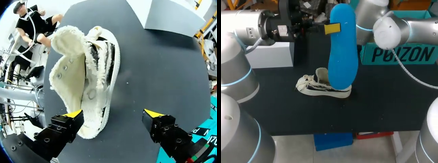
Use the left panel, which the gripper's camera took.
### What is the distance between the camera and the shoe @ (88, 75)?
8.0 inches

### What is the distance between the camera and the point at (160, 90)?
7.1 inches

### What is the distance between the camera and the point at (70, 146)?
7.0 inches

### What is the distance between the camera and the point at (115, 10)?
10.3 inches

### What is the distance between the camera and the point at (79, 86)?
7.1 inches

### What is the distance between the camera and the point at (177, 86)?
6.9 inches

